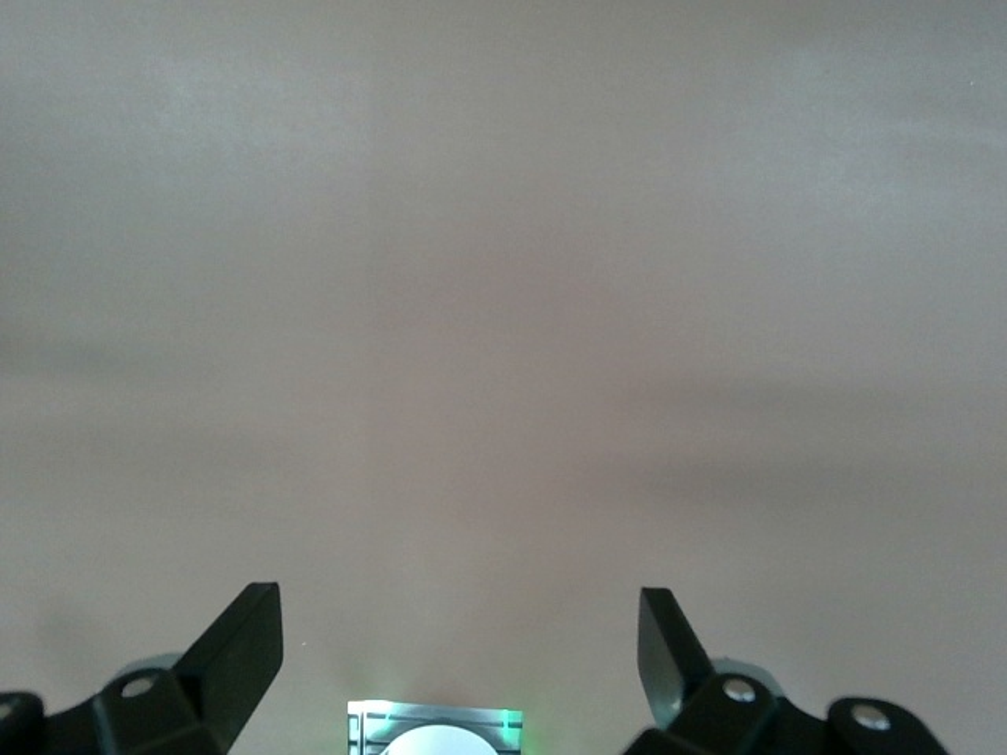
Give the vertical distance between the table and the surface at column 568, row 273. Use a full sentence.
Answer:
Relative to the table, the height of the surface at column 568, row 273 is 0.0 inches.
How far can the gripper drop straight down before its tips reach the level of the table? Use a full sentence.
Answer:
The fingertips are 16.5 inches off the table.
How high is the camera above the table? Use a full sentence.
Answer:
The lens's height over the table is 22.1 inches.
